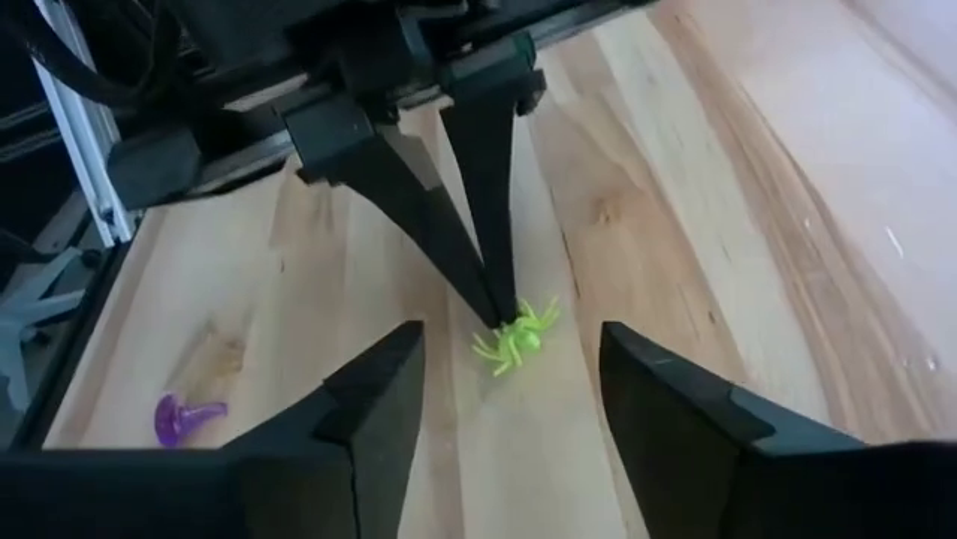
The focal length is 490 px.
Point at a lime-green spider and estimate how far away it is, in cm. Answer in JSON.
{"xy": [519, 334], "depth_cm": 16.4}
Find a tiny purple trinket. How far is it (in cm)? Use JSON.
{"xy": [177, 419], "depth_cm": 18.3}
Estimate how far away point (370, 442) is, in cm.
6.4
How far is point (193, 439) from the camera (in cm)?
18.3
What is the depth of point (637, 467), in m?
0.087
